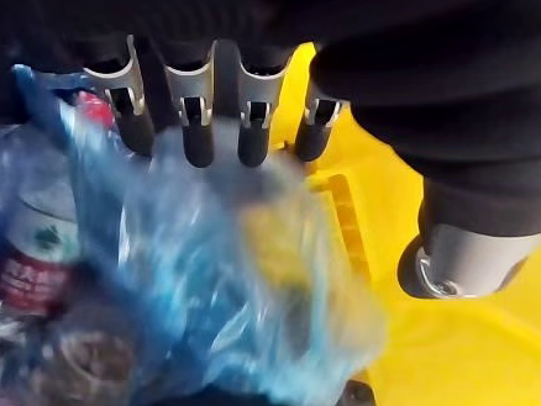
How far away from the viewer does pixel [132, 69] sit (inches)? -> About 5.1 in
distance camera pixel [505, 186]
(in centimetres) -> About 7.6 cm
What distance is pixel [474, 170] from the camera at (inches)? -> About 3.0 in
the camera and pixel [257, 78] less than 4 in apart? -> No
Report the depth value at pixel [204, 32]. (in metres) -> About 0.076 m
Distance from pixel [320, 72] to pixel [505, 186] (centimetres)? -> About 4.4 cm
